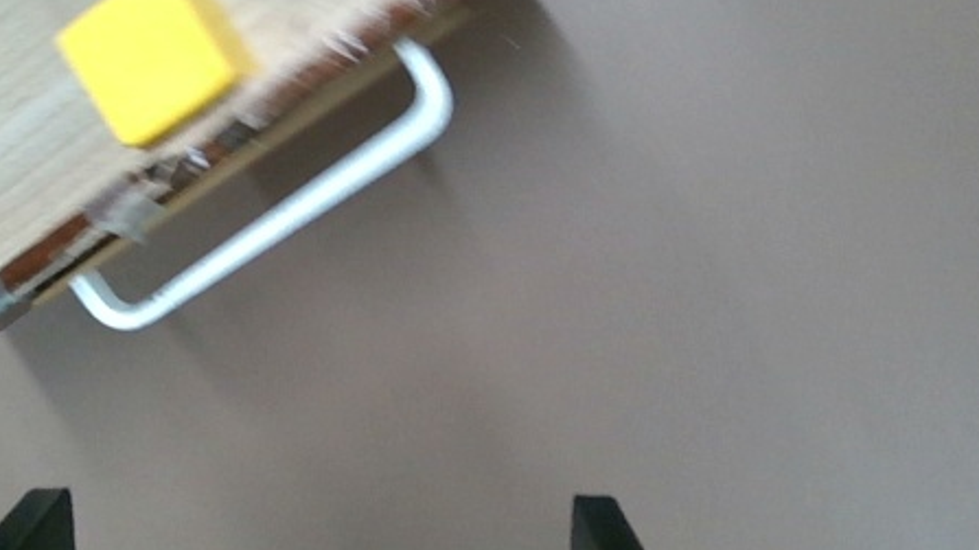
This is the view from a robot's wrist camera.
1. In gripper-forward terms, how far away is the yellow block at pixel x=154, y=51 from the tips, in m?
About 0.153 meters
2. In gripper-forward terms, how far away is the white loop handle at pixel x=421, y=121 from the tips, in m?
About 0.176 meters
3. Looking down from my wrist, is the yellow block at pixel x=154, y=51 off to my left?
Yes
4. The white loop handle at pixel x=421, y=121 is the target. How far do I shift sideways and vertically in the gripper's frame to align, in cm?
Right by 2.6 centimeters, up by 7.3 centimeters
